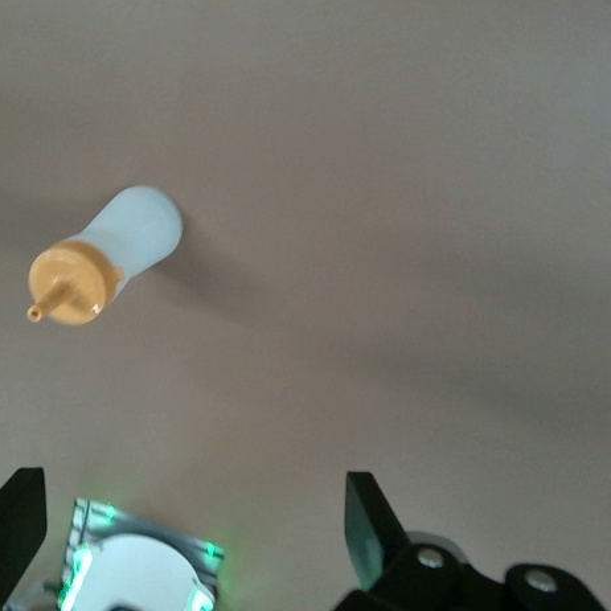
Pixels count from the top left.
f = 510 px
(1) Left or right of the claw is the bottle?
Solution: left
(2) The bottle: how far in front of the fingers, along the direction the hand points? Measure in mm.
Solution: 158 millimeters
